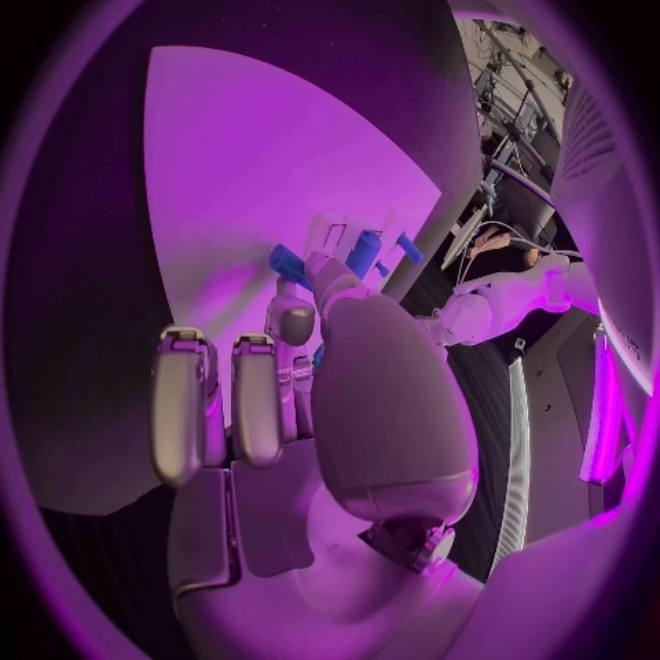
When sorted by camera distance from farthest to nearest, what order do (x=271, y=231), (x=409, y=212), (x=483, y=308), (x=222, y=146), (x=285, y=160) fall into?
(x=483, y=308) > (x=409, y=212) > (x=271, y=231) > (x=285, y=160) > (x=222, y=146)

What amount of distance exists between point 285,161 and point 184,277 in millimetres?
76

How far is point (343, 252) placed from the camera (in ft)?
0.522

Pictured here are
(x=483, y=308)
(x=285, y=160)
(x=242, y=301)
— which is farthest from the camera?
(x=483, y=308)

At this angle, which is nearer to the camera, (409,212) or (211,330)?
(211,330)

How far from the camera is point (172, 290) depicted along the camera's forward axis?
84mm

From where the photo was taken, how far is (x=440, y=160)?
182mm

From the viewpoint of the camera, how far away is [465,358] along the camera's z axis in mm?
1516

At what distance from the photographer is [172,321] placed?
97mm

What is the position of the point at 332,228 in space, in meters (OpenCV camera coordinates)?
(0.005, -0.059, 0.129)

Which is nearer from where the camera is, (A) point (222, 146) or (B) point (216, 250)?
(A) point (222, 146)

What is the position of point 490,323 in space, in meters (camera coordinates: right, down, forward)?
(0.355, -0.009, 0.303)

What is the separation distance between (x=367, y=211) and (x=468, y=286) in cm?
32.0

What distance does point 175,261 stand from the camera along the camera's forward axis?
0.076m

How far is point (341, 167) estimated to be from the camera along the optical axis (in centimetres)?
11.0

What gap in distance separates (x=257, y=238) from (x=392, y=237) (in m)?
0.197

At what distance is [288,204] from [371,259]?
9.0 cm

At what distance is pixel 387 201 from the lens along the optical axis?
0.561 feet

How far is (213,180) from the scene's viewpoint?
66 mm

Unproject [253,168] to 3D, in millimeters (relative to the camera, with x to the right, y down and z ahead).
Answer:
(-36, -65, 76)

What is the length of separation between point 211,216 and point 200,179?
1.7 cm

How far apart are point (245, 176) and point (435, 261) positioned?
7.247ft
